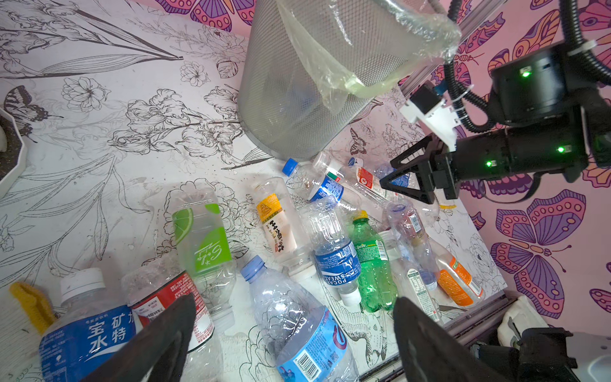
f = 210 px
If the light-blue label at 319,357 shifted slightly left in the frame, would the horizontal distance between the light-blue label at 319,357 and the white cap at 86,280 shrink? Yes
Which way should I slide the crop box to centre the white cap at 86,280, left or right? Left
